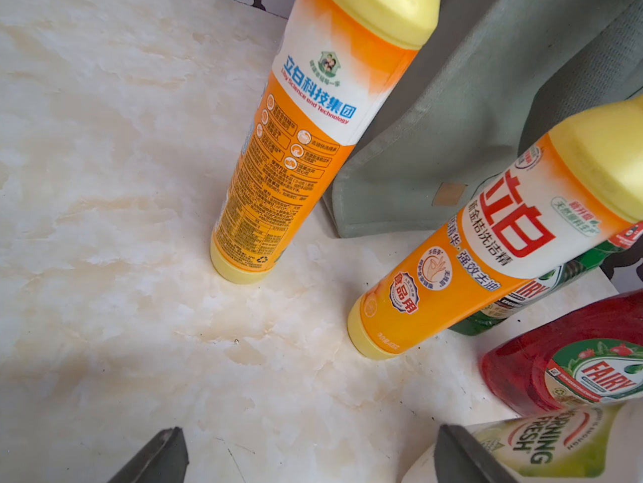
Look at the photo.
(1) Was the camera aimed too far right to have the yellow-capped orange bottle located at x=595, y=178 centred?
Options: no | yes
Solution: no
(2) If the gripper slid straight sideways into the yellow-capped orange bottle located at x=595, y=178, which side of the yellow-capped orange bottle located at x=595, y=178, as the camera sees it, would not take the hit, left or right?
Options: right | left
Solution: right
